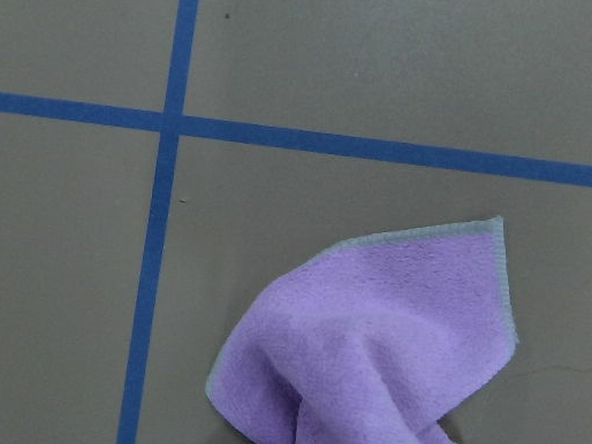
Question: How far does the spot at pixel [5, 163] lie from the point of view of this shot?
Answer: 27.5 centimeters.

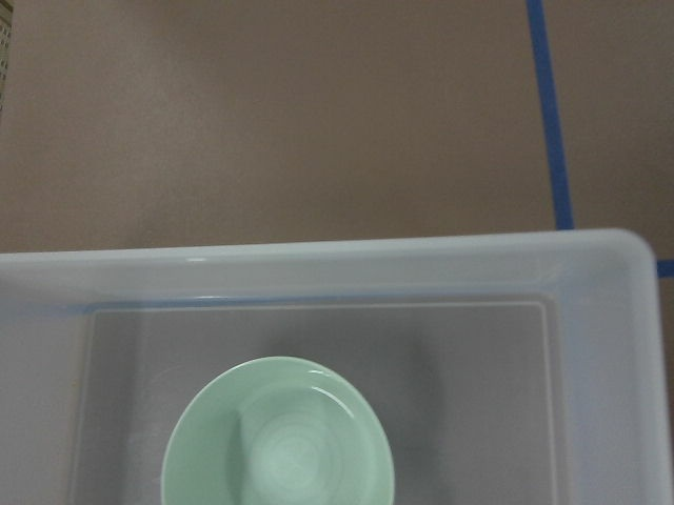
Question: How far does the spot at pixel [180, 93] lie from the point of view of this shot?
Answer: 35.5 centimeters.

